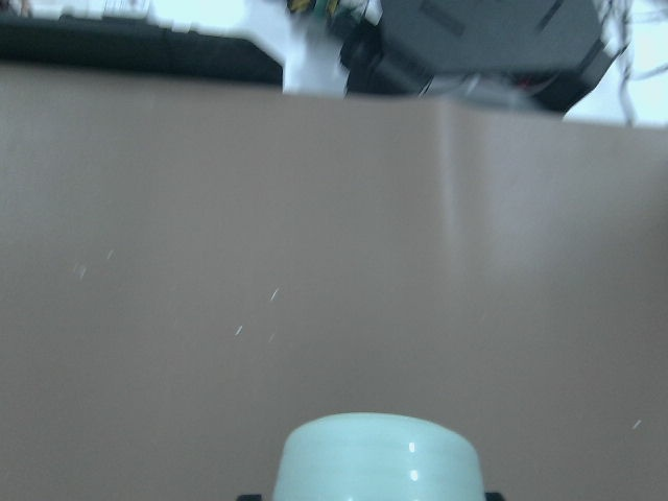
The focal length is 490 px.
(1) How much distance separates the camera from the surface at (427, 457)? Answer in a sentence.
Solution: From the lens, the surface at (427, 457) is about 0.177 metres away.
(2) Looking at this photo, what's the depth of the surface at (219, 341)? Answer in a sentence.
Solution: Relative to the camera, the surface at (219, 341) sits at a depth of 0.396 metres.
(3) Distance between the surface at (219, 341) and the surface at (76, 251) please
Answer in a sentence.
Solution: The surface at (76, 251) lies at a distance from the surface at (219, 341) of about 0.142 metres.
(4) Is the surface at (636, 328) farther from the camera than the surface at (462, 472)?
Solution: yes
